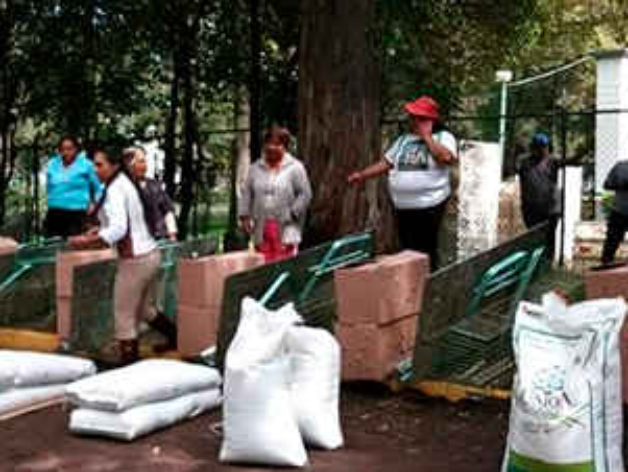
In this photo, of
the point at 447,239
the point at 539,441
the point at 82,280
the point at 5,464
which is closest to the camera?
the point at 539,441

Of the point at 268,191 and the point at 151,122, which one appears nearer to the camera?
the point at 268,191

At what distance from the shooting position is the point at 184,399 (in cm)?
655

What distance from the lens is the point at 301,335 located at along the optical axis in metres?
5.74

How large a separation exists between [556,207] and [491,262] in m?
4.82

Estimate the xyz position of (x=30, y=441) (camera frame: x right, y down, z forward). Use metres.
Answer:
(-1.63, 1.18, 6.25)

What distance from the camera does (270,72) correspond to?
14.7 m

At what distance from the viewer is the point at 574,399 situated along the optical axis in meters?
4.76

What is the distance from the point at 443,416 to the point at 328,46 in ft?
11.5

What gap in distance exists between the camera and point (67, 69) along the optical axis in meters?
15.0

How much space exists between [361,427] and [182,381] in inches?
43.2

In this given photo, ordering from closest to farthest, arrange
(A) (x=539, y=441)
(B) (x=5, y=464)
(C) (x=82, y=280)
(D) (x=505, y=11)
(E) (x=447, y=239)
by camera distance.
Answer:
(A) (x=539, y=441), (B) (x=5, y=464), (C) (x=82, y=280), (E) (x=447, y=239), (D) (x=505, y=11)

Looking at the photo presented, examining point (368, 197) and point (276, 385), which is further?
point (368, 197)

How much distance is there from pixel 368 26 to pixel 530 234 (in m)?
2.40

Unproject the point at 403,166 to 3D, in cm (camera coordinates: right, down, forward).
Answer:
(66, -52, 820)

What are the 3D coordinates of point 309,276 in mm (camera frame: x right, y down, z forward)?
(-30, 278, 7518)

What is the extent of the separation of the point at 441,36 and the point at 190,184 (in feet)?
14.9

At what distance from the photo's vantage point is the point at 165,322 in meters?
8.07

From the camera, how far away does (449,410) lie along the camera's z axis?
6485mm

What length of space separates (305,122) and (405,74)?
258 inches

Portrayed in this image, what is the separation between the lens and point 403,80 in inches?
593

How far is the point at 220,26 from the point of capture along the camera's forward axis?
1445 cm

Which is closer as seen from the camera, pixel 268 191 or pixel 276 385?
pixel 276 385
